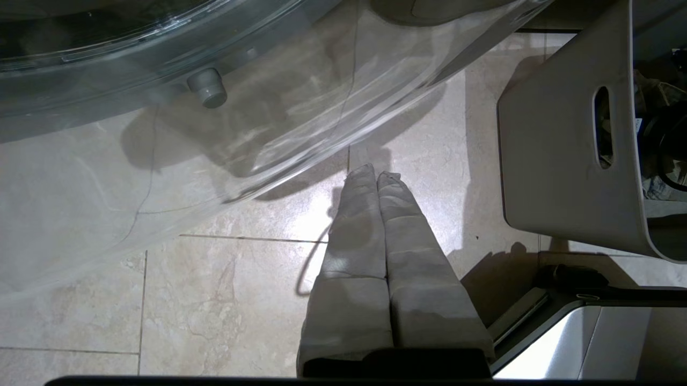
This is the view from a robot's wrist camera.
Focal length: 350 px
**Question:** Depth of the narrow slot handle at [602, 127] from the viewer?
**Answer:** 350 mm or so.

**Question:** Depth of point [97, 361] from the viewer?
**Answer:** 598 mm or so.

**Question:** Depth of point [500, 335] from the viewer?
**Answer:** 388 mm or so.

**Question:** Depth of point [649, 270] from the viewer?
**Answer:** 609 mm or so.

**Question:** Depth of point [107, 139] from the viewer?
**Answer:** 605 mm or so.

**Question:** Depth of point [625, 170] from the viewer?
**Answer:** 316 mm or so.

